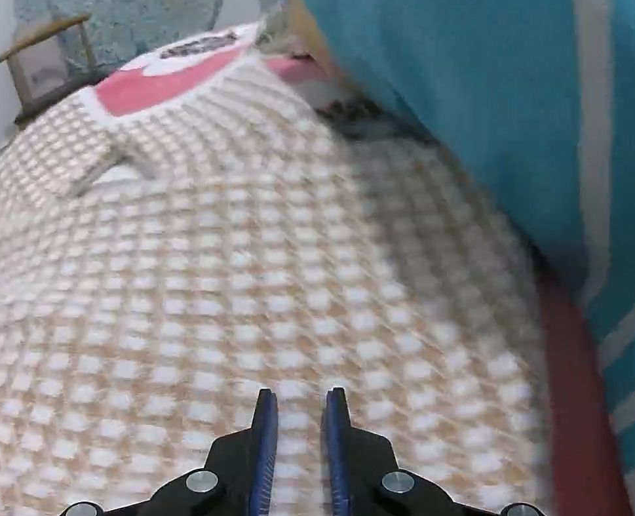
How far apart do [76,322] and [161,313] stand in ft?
0.138

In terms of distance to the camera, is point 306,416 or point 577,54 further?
point 306,416

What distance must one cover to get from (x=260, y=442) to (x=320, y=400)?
28 mm

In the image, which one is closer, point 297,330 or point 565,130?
point 565,130

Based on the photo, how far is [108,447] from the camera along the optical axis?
0.358 ft

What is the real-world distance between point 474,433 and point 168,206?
16.0 centimetres

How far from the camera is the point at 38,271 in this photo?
0.568 ft

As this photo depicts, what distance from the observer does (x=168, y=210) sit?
0.181m

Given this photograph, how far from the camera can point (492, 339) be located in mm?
123

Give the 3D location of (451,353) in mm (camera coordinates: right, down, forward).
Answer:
(43, 30, 122)

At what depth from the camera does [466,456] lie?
9.7 cm

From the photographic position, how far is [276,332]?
13.3cm

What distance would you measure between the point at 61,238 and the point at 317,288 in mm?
141

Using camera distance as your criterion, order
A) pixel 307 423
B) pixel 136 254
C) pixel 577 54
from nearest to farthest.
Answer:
pixel 577 54, pixel 307 423, pixel 136 254

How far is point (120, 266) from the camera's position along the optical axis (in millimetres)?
162

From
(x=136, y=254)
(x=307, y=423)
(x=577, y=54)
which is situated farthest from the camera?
(x=136, y=254)

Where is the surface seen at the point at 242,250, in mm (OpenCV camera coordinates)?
(-30, -3, 161)

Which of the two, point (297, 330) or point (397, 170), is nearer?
point (297, 330)

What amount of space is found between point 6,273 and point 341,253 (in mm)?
184

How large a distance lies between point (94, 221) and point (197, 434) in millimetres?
132

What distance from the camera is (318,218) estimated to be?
0.561 ft

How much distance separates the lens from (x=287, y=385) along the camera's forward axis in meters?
0.118

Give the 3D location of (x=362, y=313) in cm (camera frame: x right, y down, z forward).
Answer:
(1.6, 1.9, 13.8)
